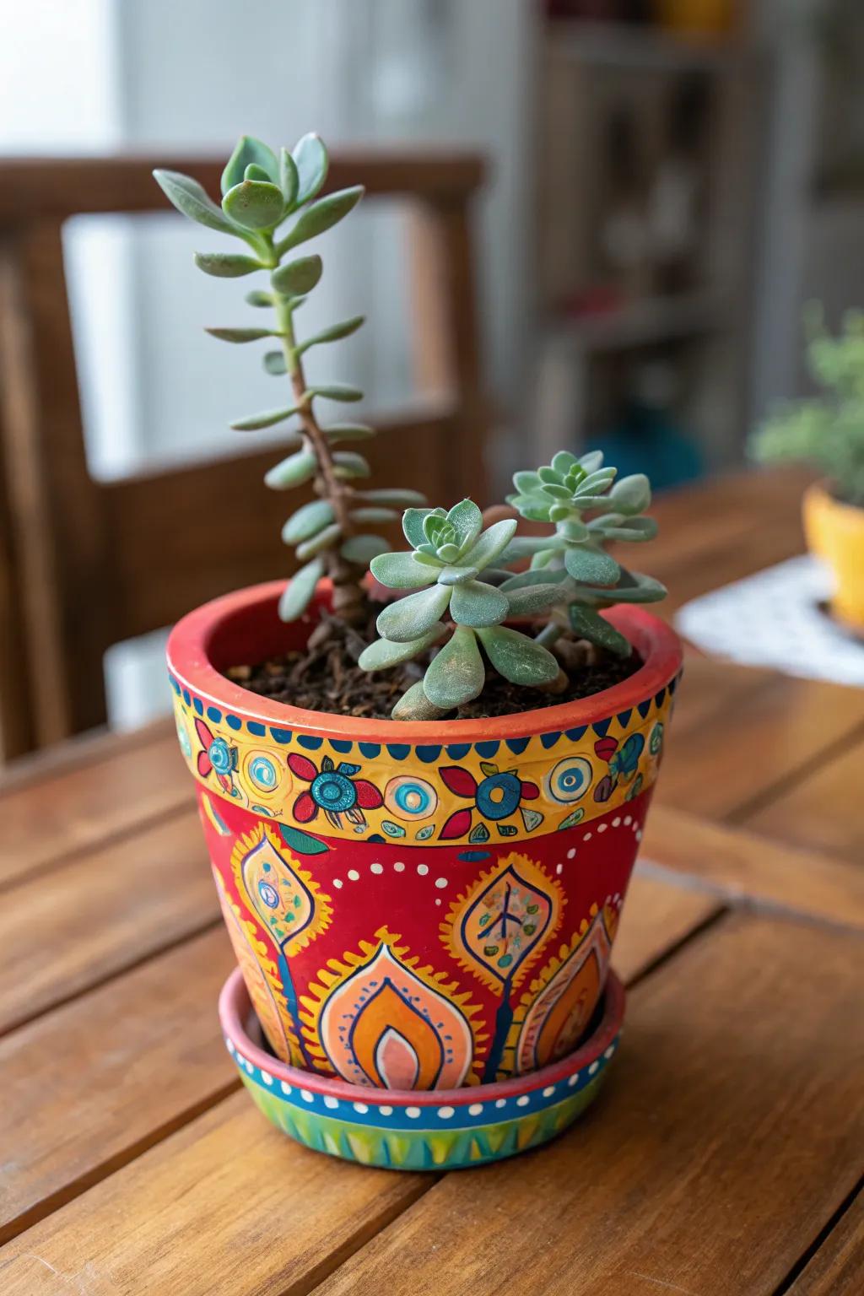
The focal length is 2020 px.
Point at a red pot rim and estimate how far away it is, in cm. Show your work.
Pixel: (412, 732)
Edges: (171, 670), (668, 682)
Span in the image = √((668 - 171)² + (682 - 670)²) = 497 px
Physical span ≈ 12.4 cm
Distance from the camera = focal length · physical span / span in the image = 2020 · 12.4 / 497 = 50.4 cm
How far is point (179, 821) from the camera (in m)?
0.72
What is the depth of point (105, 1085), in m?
0.56
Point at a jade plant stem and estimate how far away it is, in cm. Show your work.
Pixel: (326, 468)
Edges: (271, 237), (356, 621)
Span in the image = √((356 - 271)² + (621 - 237)²) = 393 px
Physical span ≈ 10.9 cm
Distance from the camera = focal length · physical span / span in the image = 2020 · 10.9 / 393 = 56.0 cm
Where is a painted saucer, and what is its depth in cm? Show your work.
Pixel: (418, 1112)
Edges: (251, 1093), (588, 1104)
Span in the image = √((588 - 251)² + (1104 - 1093)²) = 337 px
Physical span ≈ 8.8 cm
Distance from the camera = focal length · physical span / span in the image = 2020 · 8.8 / 337 = 52.7 cm
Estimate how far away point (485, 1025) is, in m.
0.51
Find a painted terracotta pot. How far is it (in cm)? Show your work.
Pixel: (418, 858)
Edges: (184, 753), (612, 940)
Span in the image = √((612 - 184)² + (940 - 753)²) = 467 px
Physical span ≈ 11.6 cm
Distance from the camera = focal length · physical span / span in the image = 2020 · 11.6 / 467 = 50.2 cm
